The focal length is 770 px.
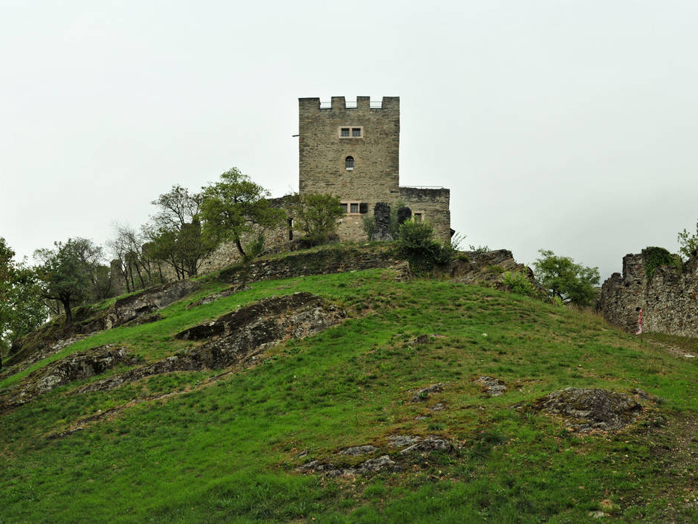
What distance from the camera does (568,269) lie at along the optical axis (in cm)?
6603

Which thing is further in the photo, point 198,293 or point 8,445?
point 198,293

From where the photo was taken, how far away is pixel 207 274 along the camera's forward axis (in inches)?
1862

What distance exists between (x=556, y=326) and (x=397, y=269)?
44.2 feet

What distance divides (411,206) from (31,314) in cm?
2699

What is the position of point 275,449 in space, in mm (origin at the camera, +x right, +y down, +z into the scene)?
(-1728, 4363, 17839)

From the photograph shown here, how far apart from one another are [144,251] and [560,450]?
151 feet

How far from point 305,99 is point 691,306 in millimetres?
33293

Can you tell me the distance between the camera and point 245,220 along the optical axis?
158 ft

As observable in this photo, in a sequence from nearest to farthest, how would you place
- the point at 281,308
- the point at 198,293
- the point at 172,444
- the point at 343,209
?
the point at 172,444 < the point at 281,308 < the point at 198,293 < the point at 343,209

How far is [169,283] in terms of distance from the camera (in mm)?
43452

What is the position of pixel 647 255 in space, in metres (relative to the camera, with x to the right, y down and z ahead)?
(12.10, -0.26, 33.02)

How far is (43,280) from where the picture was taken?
44686 mm

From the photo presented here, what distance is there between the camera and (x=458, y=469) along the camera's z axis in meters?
15.0

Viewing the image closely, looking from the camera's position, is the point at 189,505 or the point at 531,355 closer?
the point at 189,505

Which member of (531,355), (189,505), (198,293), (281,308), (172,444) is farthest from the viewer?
(198,293)

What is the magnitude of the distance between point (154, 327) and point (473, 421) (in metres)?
18.5

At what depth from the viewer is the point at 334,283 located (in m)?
36.9

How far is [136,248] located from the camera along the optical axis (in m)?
64.2

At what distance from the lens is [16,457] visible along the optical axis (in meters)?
21.1

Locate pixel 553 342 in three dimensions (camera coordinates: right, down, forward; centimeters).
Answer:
(651, 260, 2571)

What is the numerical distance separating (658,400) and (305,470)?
26.4ft

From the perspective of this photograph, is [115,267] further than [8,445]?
Yes
